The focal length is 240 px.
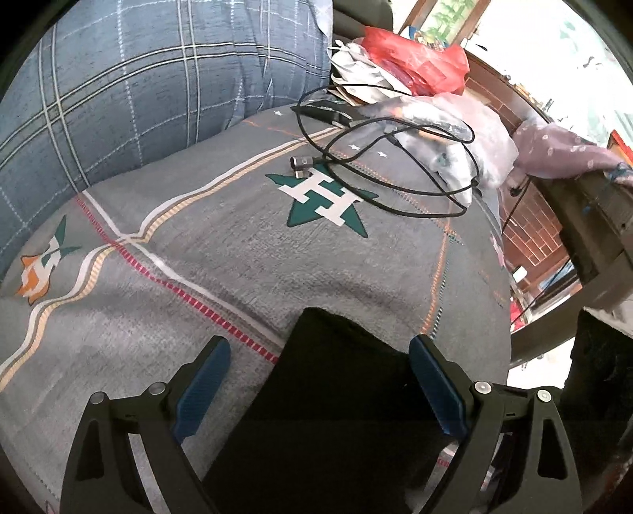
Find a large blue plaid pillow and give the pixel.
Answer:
(139, 79)

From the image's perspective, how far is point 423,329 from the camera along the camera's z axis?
5.47 inches

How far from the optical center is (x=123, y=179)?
0.143 meters

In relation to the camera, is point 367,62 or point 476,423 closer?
point 476,423

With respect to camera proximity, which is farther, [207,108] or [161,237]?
[207,108]

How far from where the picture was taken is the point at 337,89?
0.328m

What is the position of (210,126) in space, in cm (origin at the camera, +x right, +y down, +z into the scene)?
(-10.7, -14.1, 19.2)

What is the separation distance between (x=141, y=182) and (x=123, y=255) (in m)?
0.086

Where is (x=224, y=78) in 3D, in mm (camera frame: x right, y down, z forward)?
(-89, -180, 164)

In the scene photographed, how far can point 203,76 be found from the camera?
0.472 ft

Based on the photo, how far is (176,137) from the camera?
0.548 ft

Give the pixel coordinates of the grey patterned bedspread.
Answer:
[245,253]

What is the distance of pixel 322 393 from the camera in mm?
107

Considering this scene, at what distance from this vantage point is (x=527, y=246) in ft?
3.565

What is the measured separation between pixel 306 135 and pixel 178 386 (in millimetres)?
254

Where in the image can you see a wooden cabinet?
(594, 237)

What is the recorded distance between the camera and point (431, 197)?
0.243m

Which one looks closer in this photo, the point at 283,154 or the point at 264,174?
the point at 264,174

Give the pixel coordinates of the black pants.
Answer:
(332,399)

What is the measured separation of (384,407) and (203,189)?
0.570 feet

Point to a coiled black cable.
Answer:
[396, 158]

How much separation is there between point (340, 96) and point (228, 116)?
222 mm
